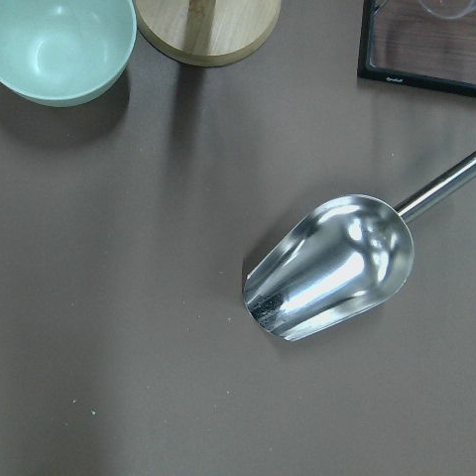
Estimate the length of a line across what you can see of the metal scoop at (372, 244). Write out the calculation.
Physical size: about 9.1 cm
Endpoints: (350, 195), (395, 292)
Size in the image = sqrt((395 - 350)^2 + (292 - 195)^2) = 107 px
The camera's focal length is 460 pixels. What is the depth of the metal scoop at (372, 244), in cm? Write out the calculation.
Depth = focal length * physical size / size in the image = 460 * 9.1 / 107 = 39.1 cm
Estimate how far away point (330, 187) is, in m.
0.436
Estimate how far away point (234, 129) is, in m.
0.437
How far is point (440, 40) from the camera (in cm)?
45.3
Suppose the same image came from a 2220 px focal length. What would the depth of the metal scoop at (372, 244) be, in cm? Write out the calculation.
Depth = focal length * physical size / size in the image = 2220 * 9.1 / 107 = 188.8 cm
